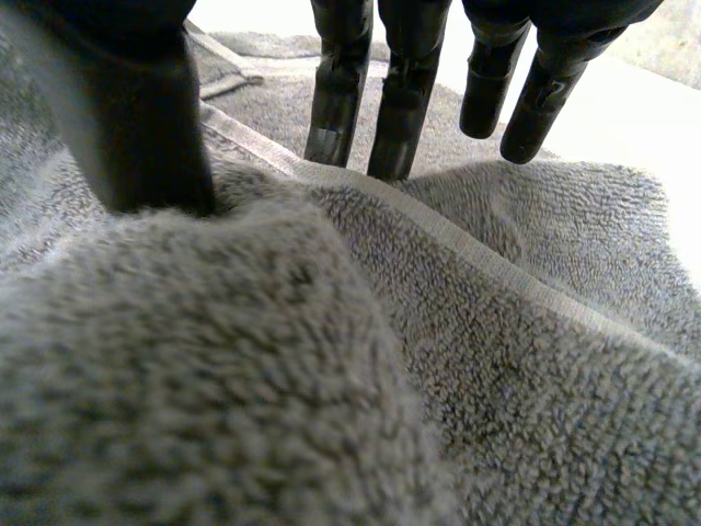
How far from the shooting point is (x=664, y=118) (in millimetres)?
395

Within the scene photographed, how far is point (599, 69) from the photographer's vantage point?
504mm

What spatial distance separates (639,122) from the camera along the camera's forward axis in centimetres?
37.2

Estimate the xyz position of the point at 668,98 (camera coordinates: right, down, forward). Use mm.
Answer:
(342, -172, 454)

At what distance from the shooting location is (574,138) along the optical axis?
0.32 metres

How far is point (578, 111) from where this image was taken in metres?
0.37

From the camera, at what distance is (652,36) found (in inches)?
20.74

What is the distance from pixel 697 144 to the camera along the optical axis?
1.167ft

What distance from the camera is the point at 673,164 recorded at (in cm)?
31.0

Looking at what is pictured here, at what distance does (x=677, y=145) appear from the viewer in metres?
0.34
